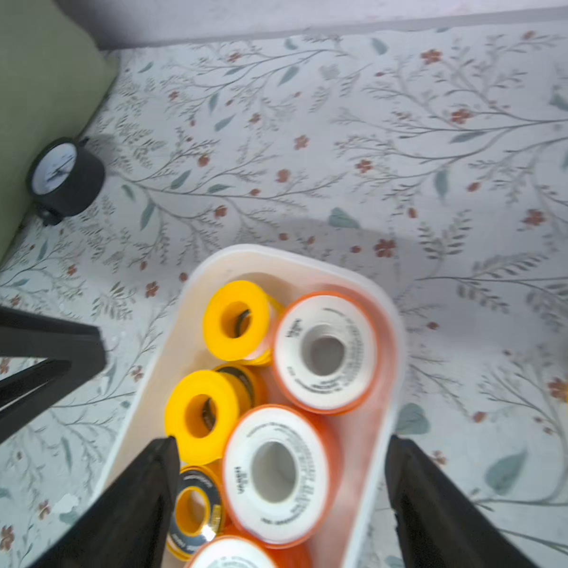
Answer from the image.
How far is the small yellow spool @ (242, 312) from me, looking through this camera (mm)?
263 millimetres
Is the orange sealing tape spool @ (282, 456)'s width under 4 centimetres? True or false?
False
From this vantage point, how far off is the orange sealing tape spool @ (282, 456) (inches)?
8.2 inches
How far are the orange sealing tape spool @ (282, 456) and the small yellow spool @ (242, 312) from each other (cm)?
10.4 centimetres
